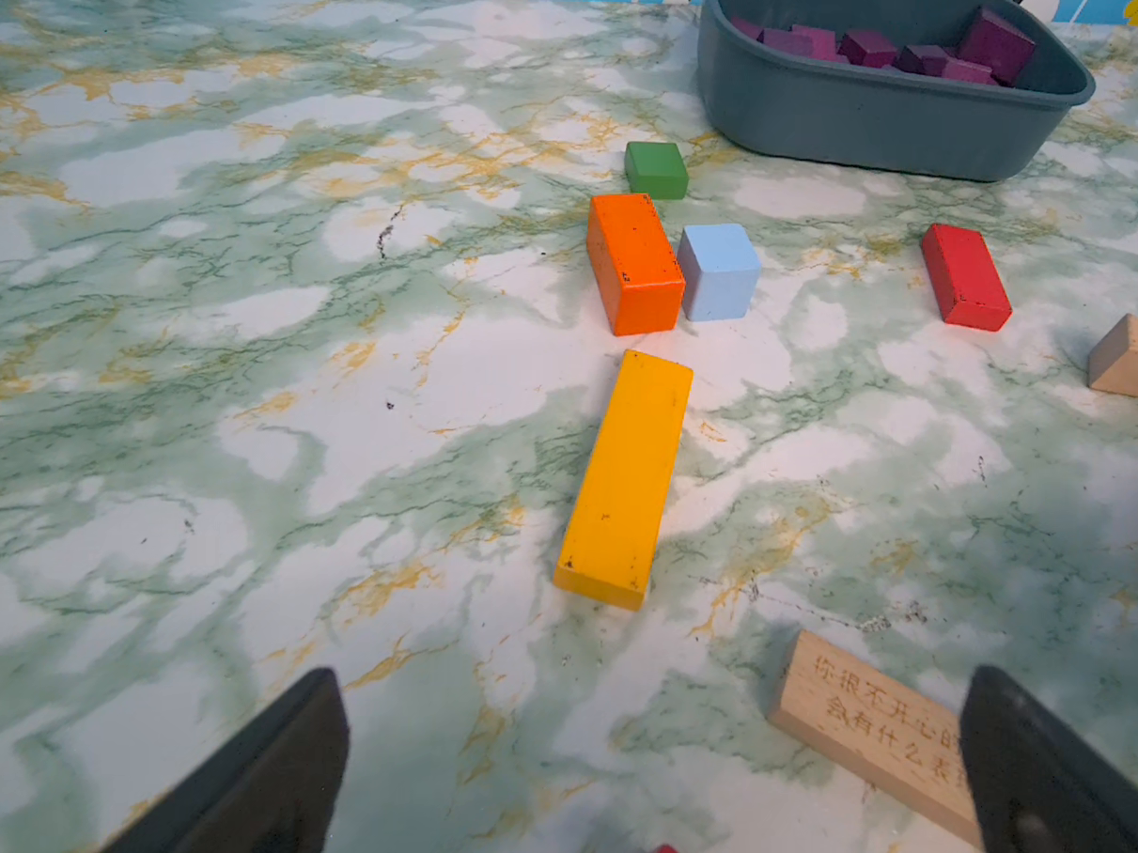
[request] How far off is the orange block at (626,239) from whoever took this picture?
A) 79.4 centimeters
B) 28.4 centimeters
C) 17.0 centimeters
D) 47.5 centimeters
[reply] B
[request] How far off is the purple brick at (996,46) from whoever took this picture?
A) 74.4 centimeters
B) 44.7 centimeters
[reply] B
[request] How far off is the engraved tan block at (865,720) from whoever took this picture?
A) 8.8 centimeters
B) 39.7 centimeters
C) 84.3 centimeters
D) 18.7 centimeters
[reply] D
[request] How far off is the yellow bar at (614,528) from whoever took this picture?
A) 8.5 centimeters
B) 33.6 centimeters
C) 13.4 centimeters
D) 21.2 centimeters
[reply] D
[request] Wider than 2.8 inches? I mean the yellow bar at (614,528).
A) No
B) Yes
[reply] A
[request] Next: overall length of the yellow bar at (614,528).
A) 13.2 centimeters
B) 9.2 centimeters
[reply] B
